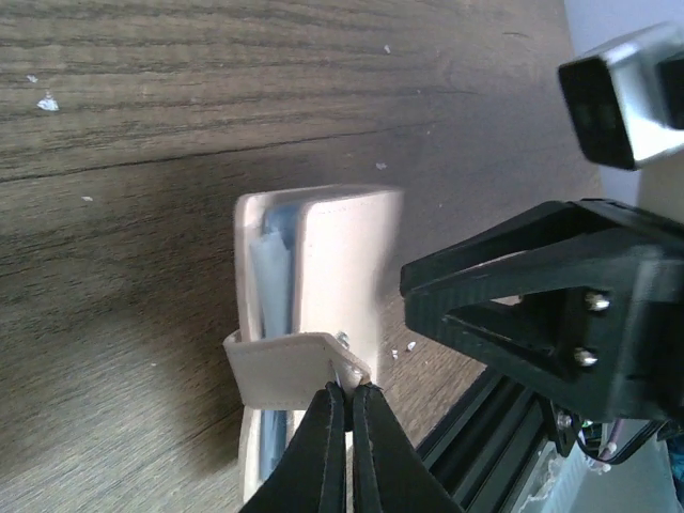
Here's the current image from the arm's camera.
distance from camera to the surface at x=83, y=374, in mm? No need to be exact.
=> about 127 millimeters
distance from camera to the surface at x=344, y=326, in mm? No need to be exact.
=> about 157 millimeters
distance from camera to the surface at x=186, y=65, in mm? No need to be exact.
=> about 162 millimeters
distance from camera to the surface at x=486, y=131, in mm? No need to be exact.
=> about 342 millimeters
distance from camera to the surface at x=259, y=238, in mm? No need to be exact.
=> about 122 millimeters
distance from camera to the surface at x=161, y=223, in mm? No need to be exact.
=> about 149 millimeters
